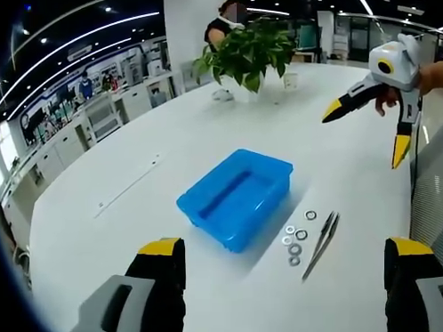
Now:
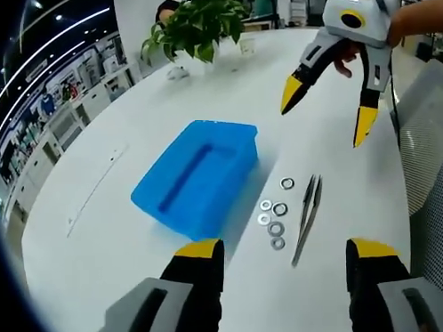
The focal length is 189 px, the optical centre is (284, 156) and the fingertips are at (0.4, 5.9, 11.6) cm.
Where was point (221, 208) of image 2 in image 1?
[254, 226]
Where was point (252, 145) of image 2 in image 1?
[286, 179]
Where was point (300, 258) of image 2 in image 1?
[309, 276]
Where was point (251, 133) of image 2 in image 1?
[287, 170]
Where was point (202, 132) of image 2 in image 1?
[245, 160]
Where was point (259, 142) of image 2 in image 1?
[292, 179]
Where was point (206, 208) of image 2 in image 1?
[245, 224]
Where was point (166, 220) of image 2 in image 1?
[206, 226]
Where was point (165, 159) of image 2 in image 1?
[211, 177]
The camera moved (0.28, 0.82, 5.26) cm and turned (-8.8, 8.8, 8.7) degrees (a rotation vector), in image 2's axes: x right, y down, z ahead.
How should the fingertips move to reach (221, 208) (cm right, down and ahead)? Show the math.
Match in image 1: (254, 226)
Lens distortion: too large to triangulate
Estimated depth ≈ 20.1 cm
Right of the camera ≈ -7.3 cm
Down from the camera ≈ 5.9 cm
Offset = (right, down, depth) − fingertips = (-7.3, 5.9, 20.1) − (0.4, 5.9, 11.6) = (-7.7, 0.0, 8.5) cm
Between the fingers? no
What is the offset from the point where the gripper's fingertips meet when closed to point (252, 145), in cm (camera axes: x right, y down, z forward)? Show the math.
Match in image 1: (286, 179)
Lens distortion: small
Corrected for the turn = (286, 179) rotated by (8.8, -8.8, -8.7) degrees = (258, 152)
Shift in y = 152 − 145 = 7 px, too small to triangulate
Estimated depth ≈ 25.5 cm
Right of the camera = (x − centre x) × depth / focal length = (252 − 284) × 25.5 / 189 = -4.3 cm
Down from the camera = (y − centre y) × depth / focal length = (145 − 156) × 25.5 / 189 = -1.5 cm
Offset = (right, down, depth) − fingertips = (-4.3, -1.5, 25.5) − (0.4, 5.9, 11.6) = (-4.7, -7.4, 13.9) cm
Between the fingers? no
